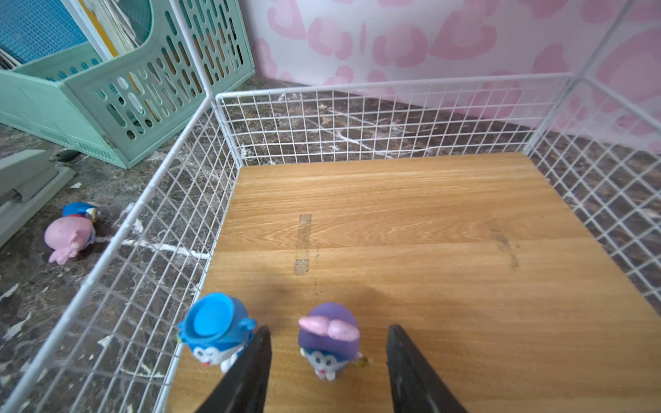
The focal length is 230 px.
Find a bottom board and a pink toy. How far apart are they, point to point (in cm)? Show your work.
Bottom board: at (448, 245), depth ≈ 17.5 cm
Pink toy: at (70, 234), depth ≈ 18.6 cm
Offset across the image ≈ 29.9 cm
Depth offset = 18.6 − 17.5 = 1.1 cm
Distance = √(offset across the image² + depth offset²) = √(29.9² + 1.1²) = 29.9 cm
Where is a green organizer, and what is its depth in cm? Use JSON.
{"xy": [108, 109], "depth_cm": 23.6}
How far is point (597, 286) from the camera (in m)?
0.152
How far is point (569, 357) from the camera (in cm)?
13.0
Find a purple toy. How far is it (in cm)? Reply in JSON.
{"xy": [329, 334], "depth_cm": 9.9}
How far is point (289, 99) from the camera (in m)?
0.348
